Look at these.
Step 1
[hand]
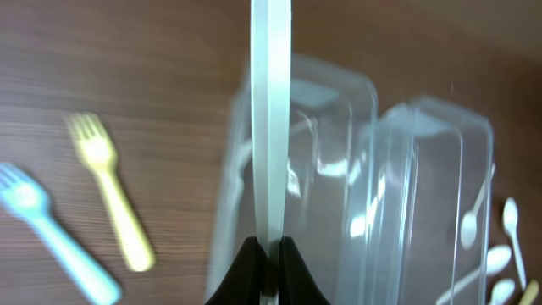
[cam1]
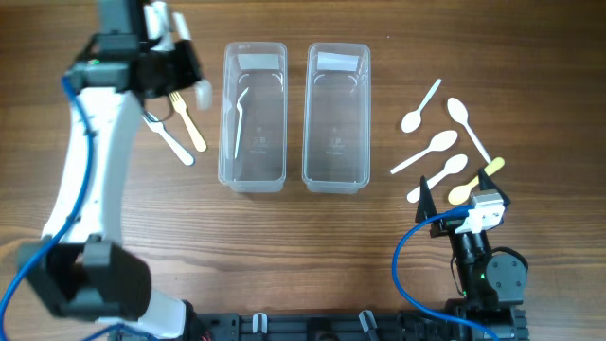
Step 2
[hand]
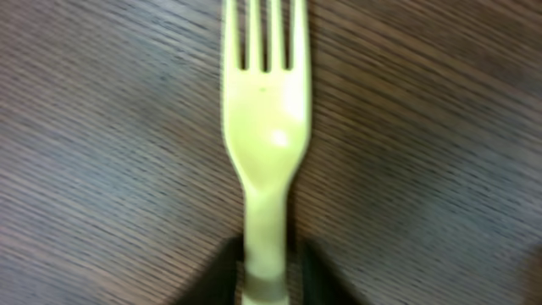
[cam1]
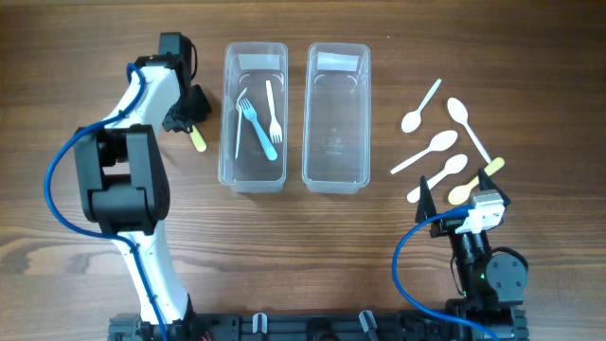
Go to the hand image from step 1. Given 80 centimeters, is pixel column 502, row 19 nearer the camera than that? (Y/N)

Y.

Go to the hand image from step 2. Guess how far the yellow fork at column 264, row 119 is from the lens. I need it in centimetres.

8.2 centimeters.

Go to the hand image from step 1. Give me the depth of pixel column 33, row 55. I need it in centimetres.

25.6 centimeters.

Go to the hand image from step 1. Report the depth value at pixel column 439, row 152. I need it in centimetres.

42.8 centimeters.

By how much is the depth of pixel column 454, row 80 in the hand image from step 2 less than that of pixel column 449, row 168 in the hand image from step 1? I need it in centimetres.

35.0 centimeters.

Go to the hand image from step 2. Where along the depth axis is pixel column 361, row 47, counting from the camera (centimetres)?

8.1 centimeters.

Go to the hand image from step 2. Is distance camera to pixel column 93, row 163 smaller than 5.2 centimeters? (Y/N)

N.

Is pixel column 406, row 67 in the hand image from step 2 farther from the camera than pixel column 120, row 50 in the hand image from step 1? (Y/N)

N.

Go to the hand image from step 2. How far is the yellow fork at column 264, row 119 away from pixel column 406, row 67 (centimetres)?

4.5 centimeters.

